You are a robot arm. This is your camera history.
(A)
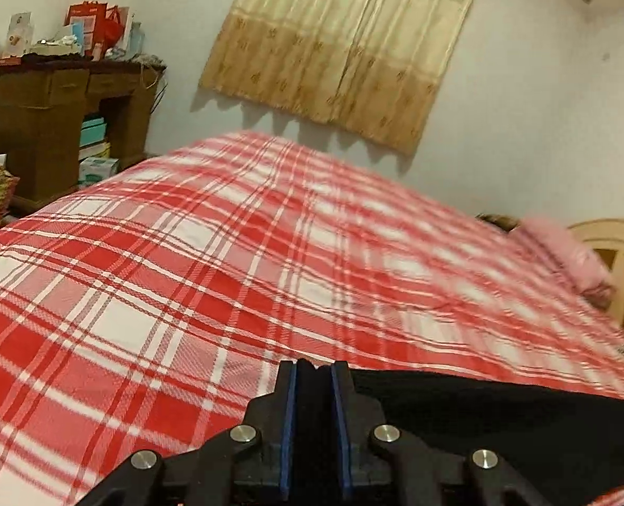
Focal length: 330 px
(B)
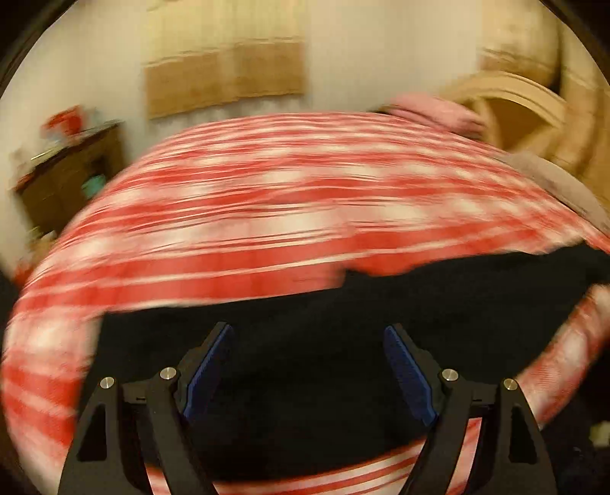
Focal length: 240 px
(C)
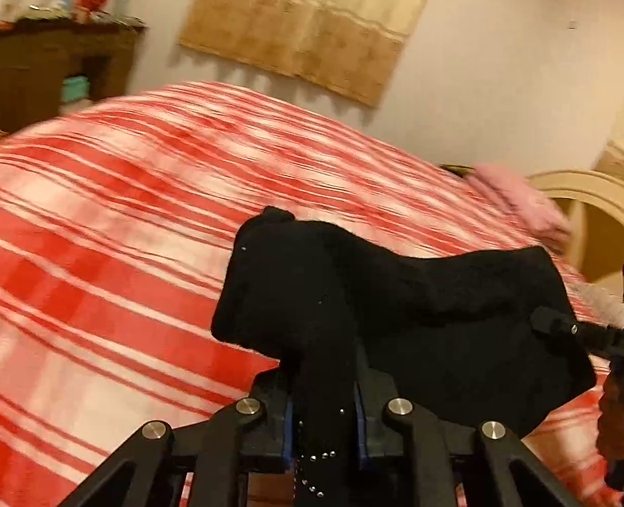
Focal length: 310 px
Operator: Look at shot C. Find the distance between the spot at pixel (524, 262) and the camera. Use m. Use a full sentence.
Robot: The picture puts the spot at pixel (524, 262) at a depth of 0.224 meters.
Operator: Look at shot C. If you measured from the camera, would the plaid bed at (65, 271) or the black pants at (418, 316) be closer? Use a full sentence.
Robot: The plaid bed at (65, 271) and the black pants at (418, 316) differ in depth, and the closer of them is the black pants.
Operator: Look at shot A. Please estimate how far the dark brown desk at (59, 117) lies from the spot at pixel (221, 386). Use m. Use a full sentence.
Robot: The distance separating the dark brown desk at (59, 117) and the spot at pixel (221, 386) is roughly 1.530 meters.
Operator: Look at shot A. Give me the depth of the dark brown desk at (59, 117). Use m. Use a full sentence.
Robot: The depth of the dark brown desk at (59, 117) is 1.033 meters.
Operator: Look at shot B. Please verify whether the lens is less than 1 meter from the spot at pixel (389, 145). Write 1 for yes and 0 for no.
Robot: 1
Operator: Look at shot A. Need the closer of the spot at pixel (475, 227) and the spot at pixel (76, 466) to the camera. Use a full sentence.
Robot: In the depth comparison of the spot at pixel (475, 227) and the spot at pixel (76, 466), the closer one is the spot at pixel (76, 466).
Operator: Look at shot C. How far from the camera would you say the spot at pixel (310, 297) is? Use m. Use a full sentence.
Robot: Measured from the camera, the spot at pixel (310, 297) is 0.106 meters away.
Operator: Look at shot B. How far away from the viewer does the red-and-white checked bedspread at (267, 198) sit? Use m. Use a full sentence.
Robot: Relative to the camera, the red-and-white checked bedspread at (267, 198) sits at a depth of 0.344 meters.
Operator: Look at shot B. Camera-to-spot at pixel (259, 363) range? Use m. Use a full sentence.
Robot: Looking through the camera, the spot at pixel (259, 363) is about 0.146 meters away.
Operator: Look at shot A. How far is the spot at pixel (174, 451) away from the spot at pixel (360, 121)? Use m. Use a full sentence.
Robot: The 3D distance between the spot at pixel (174, 451) and the spot at pixel (360, 121) comes to 2.083 meters.
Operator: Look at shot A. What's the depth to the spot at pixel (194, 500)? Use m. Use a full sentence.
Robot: Along the camera's viewing axis, the spot at pixel (194, 500) is 0.047 meters out.
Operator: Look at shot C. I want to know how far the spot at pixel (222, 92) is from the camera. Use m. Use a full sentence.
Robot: From where the picture was taken, the spot at pixel (222, 92) is about 0.964 meters away.
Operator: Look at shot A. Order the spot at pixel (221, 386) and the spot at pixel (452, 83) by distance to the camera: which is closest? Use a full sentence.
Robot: Looking at the spot at pixel (221, 386) and the spot at pixel (452, 83), the camera sits closer to the spot at pixel (221, 386).
